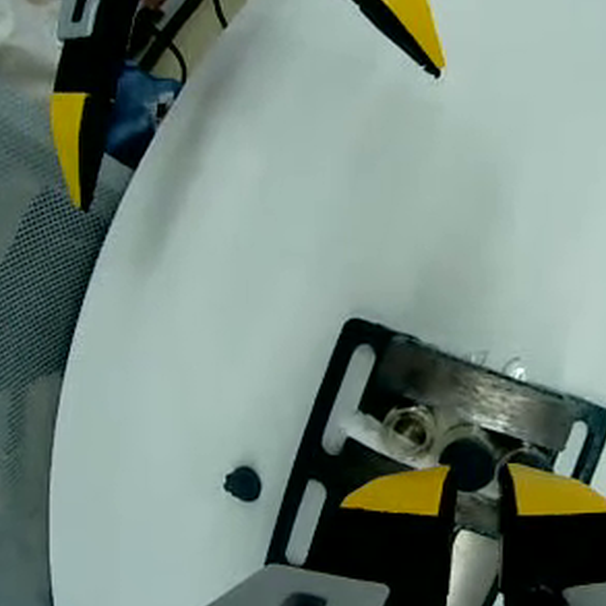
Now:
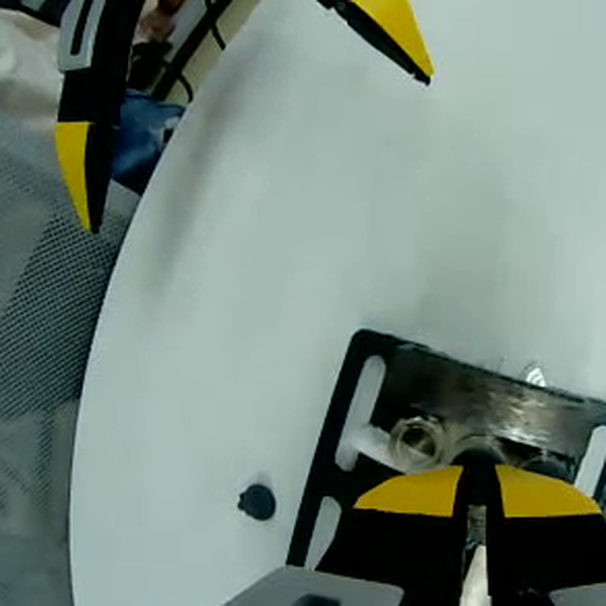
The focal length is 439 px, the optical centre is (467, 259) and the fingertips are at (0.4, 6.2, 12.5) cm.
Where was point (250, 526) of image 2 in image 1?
[235, 507]
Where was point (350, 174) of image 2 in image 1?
[346, 163]
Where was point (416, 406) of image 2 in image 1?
[408, 396]
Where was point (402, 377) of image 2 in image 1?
[393, 368]
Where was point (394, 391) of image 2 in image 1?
[383, 380]
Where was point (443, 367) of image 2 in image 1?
[434, 360]
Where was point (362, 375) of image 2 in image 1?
[352, 362]
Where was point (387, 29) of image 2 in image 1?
[401, 18]
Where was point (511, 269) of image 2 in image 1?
[501, 265]
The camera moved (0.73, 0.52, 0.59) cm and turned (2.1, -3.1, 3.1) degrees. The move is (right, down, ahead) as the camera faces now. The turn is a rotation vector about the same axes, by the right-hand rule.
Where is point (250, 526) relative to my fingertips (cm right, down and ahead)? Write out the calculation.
In image 1: (235, 507)
Lens distortion: large, but it has little effect on this depth
With the camera's turn undone = (235, 507) rotated by (-2.1, 3.1, -3.1) degrees = (274, 533)
Shift in x = 274 - 250 = 24 px
Pixels from centre = 274 - 467 = -193 px
Depth = (focal length * move right - pixels from centre * move ahead) / shift = (439 * 0.73 - (-193) * 0.59) / 24 = (320.47 - (-113.87)) / 24 = 434.34 / 24 = 18.1 cm
Right of the camera: about -11.5 cm
Down from the camera: about 14.2 cm
Offset = (right, down, depth) - fingertips = (-11.5, 14.2, 18.1) - (0.4, 6.2, 12.5) = (-11.9, 8.0, 5.6) cm
Would the fingertips close on that exact spot? no
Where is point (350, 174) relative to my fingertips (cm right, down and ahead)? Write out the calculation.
In image 1: (346, 163)
Lens distortion: small
With the camera's turn undone = (346, 163) rotated by (-2.1, 3.1, -3.1) degrees = (367, 187)
Shift in x = 367 - 350 = 17 px
Pixels from centre = 367 - 467 = -100 px
Depth = (focal length * move right - pixels from centre * move ahead) / shift = (439 * 0.73 - (-100) * 0.59) / 17 = (320.47 - (-59)) / 17 = 379.47 / 17 = 22.3 cm
Right of the camera: about -6.2 cm
Down from the camera: about -4.5 cm
Offset = (right, down, depth) - fingertips = (-6.2, -4.5, 22.3) - (0.4, 6.2, 12.5) = (-6.6, -10.7, 9.8) cm
Would the fingertips close on that exact spot? no
